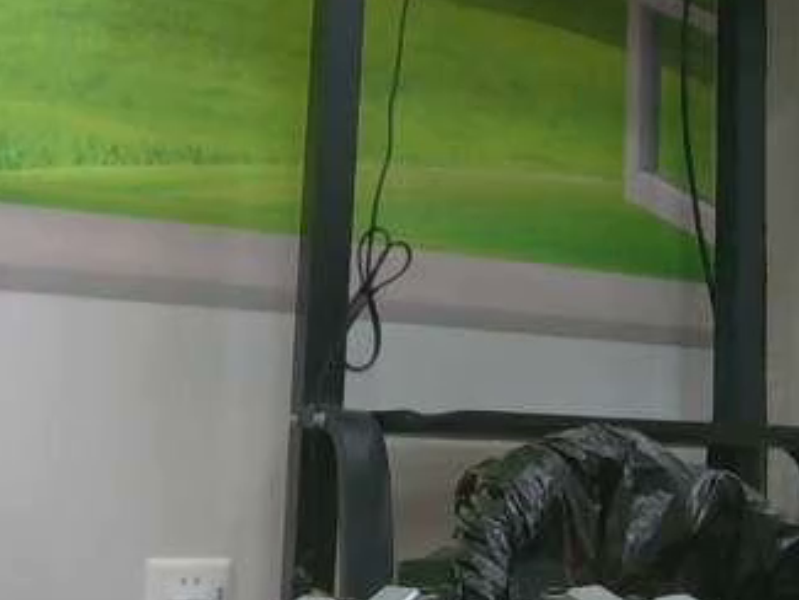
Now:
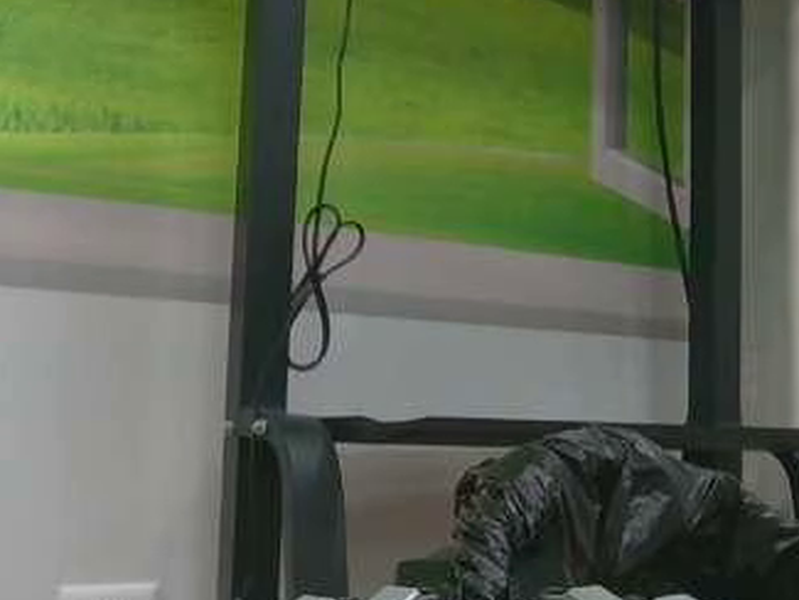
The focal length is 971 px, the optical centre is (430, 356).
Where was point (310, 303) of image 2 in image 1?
[365, 313]
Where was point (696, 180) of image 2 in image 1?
[721, 199]
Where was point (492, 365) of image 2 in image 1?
[532, 369]
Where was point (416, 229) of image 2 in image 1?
[462, 247]
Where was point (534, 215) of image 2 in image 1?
[571, 233]
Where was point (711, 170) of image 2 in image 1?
[734, 191]
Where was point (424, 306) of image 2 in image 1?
[469, 316]
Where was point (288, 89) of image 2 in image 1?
[346, 126]
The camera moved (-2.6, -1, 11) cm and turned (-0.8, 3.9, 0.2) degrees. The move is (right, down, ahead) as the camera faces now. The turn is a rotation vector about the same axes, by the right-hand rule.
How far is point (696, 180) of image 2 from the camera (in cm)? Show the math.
Same point in image 1: (721, 199)
Lens distortion: small
Without the rotation = (721, 199) rotated by (0.8, -3.9, -0.2) degrees = (650, 187)
Disparity in x = 650 - 696 = -46 px
Pixels from centre = 650 - 430 = 220 px
Depth = (focal length · move right - pixels from centre · move ahead) / disparity = (971 · (-2.6) - 220 · 11) / (-46) = (-2524.6 - 2420) / (-46) = -4944.6 / (-46) = 107.5 cm
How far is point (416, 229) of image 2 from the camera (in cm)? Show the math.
Same point in image 1: (462, 247)
Lens distortion: small
Without the rotation = (462, 247) rotated by (0.8, -3.9, -0.2) degrees = (395, 233)
Disparity in x = 395 - 416 = -21 px
Pixels from centre = 395 - 430 = -35 px
Depth = (focal length · move right - pixels from centre · move ahead) / disparity = (971 · (-2.6) - (-35) · 11) / (-21) = (-2524.6 - (-385)) / (-21) = -2139.6 / (-21) = 101.9 cm
